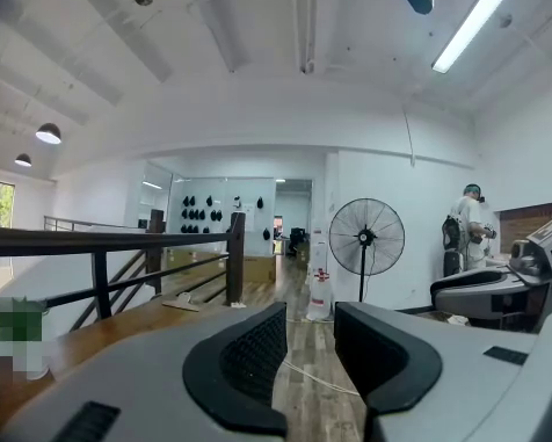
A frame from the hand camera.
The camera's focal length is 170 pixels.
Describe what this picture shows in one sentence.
A wide view of a bright white room with a wood-look floor, a dark railing on the left, a large round fan on a stand in the middle, and a person standing near machines on the right, with gripper jaws in the foreground.
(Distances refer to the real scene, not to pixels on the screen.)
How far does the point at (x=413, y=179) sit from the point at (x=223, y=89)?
319 cm
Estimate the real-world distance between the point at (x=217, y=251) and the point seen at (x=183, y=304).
357 cm
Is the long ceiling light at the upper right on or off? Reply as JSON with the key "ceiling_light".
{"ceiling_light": "on"}
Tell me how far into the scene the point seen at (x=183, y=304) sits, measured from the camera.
73 cm
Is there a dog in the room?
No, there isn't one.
